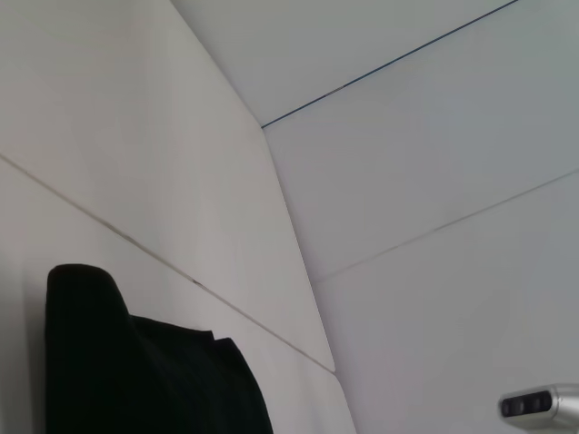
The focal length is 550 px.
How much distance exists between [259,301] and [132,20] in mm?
395

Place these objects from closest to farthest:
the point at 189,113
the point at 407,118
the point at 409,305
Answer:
the point at 189,113
the point at 409,305
the point at 407,118

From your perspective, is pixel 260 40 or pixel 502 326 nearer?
pixel 502 326

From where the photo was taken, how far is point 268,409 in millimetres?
591

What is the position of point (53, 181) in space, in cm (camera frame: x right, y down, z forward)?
(-16.8, -2.6, 39.5)

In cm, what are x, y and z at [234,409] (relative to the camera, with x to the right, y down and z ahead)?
(-4.5, 16.0, 46.1)

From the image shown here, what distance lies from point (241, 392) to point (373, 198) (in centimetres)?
63.5

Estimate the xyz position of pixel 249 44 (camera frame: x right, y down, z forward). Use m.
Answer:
(-0.076, -0.329, 1.057)

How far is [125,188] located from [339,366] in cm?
58.5

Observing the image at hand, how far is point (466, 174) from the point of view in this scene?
1.006 m

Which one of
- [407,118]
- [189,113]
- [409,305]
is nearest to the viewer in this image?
[189,113]

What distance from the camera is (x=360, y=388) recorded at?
0.922m

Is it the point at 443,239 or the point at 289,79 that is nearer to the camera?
the point at 443,239

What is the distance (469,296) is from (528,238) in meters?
0.136

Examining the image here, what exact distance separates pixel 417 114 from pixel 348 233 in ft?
0.909

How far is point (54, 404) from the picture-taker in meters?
0.299

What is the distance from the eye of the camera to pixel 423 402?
34.46 inches

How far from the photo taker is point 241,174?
0.899m

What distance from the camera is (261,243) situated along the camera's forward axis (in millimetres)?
836

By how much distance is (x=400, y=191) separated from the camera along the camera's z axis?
41.15 inches

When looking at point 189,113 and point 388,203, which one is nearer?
point 189,113

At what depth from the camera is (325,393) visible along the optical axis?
820 millimetres

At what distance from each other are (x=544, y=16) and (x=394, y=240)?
20.73 inches
